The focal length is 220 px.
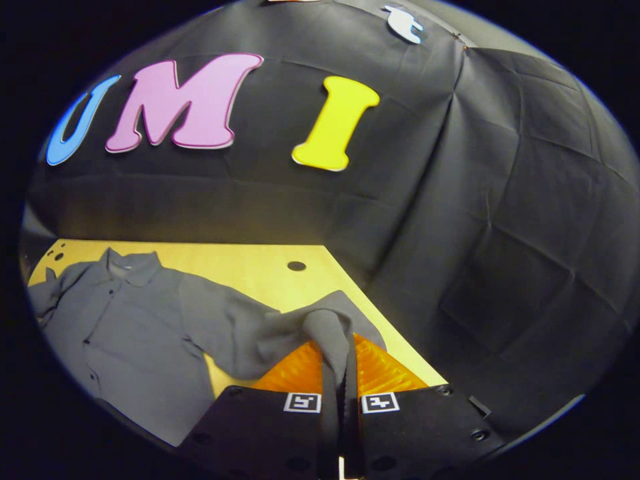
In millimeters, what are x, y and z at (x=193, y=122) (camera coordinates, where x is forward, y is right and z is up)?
(353, -296, 303)

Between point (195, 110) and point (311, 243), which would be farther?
point (311, 243)

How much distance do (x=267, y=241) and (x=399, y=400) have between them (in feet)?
2.08

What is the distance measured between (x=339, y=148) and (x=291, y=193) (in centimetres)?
19.1

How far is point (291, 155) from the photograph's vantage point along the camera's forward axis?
1.641 feet

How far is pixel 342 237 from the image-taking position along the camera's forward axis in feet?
2.38

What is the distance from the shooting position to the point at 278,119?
0.42 m

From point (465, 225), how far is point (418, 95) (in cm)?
49.3

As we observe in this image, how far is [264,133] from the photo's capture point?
0.44 meters

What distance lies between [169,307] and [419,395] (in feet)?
1.42

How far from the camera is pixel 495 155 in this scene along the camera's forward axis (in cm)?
45.4

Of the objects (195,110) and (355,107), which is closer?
(195,110)

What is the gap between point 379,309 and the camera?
29.26 inches

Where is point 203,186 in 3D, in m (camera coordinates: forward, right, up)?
(0.472, -0.299, 0.155)

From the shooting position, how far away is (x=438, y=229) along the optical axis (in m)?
0.61

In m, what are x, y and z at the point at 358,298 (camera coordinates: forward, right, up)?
(0.496, 0.091, -0.160)

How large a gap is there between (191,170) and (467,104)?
3.005 feet

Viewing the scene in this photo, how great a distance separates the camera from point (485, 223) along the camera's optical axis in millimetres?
497

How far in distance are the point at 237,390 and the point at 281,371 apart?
3.2cm

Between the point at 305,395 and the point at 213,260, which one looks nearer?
the point at 305,395

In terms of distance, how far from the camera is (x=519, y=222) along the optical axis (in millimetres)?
409

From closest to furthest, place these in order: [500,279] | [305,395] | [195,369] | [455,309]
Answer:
1. [305,395]
2. [195,369]
3. [500,279]
4. [455,309]

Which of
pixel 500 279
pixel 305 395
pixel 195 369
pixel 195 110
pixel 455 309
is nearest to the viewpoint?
pixel 305 395
